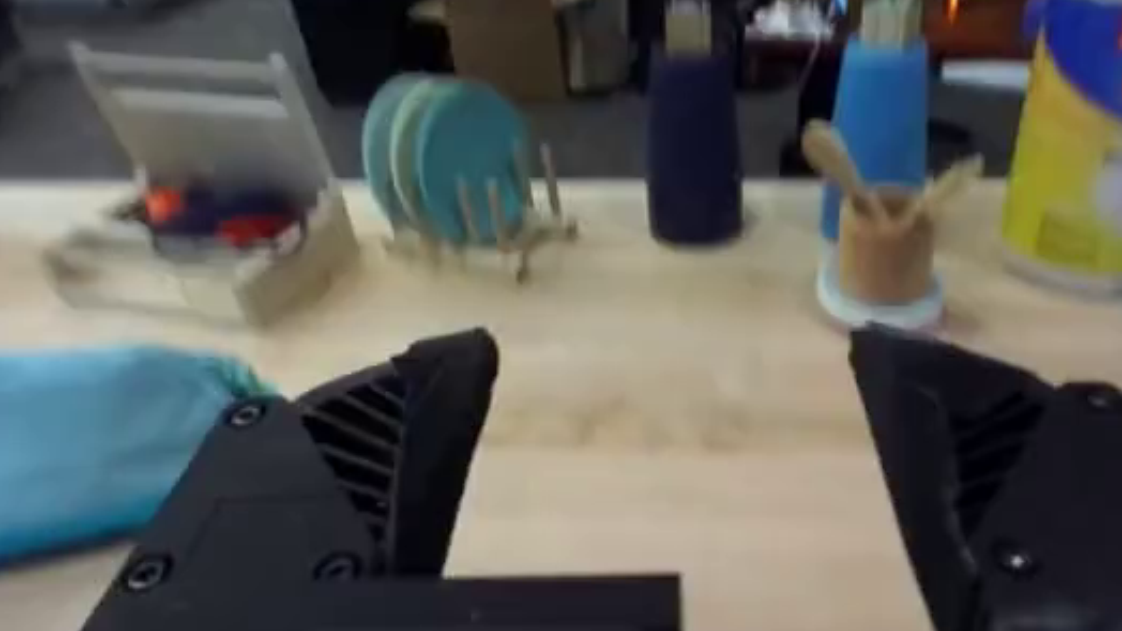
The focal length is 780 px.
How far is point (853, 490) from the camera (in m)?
0.39
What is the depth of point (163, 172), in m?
0.61
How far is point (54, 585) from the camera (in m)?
0.37
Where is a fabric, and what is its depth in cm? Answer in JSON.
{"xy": [95, 418], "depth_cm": 36.4}
